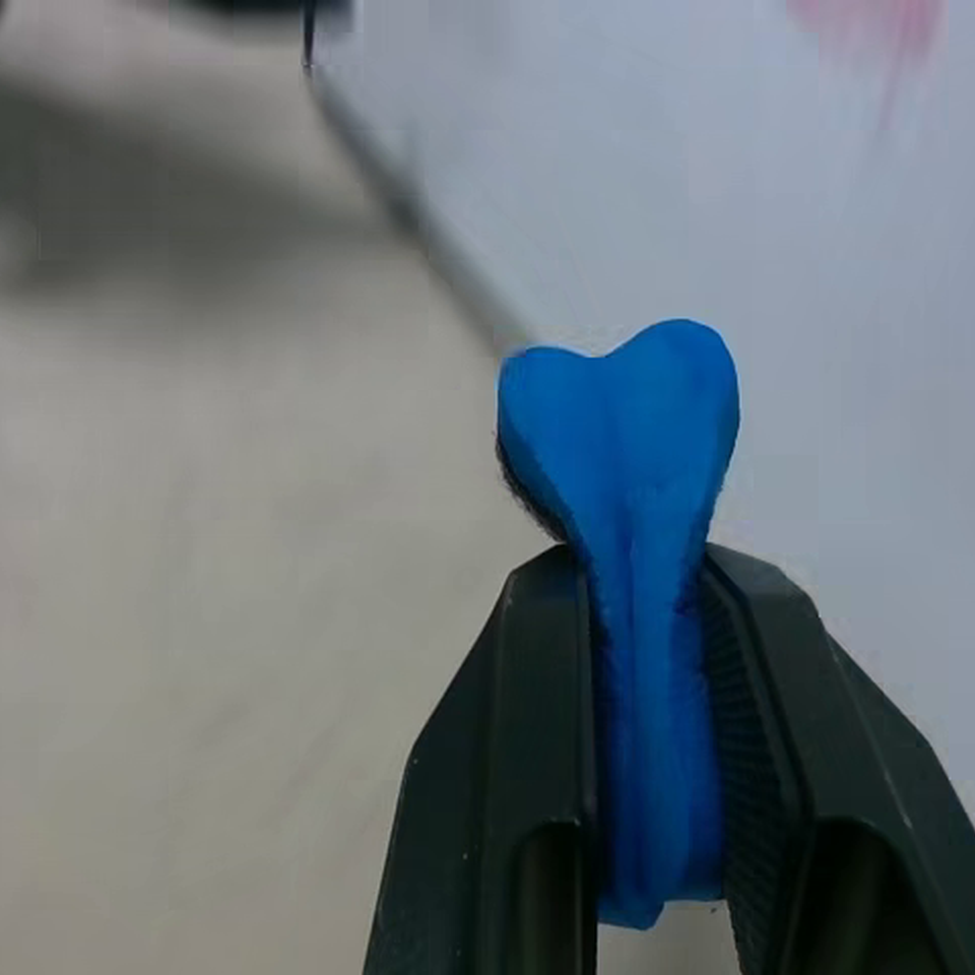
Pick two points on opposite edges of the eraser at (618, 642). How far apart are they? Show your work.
Physical size ≈ 6.7 cm
Edges: (618, 346), (618, 925)
Apparent size = 925 - 346 = 579 px
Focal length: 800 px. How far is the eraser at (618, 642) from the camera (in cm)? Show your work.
Depth = focal length · physical size / apparent size = 800 · 6.7 / 579 = 9.3 cm
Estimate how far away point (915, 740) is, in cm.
6.5
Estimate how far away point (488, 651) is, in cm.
6.9
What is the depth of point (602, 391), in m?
0.101
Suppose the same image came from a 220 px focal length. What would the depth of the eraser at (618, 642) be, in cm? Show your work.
Depth = focal length · physical size / apparent size = 220 · 6.7 / 579 = 2.5 cm
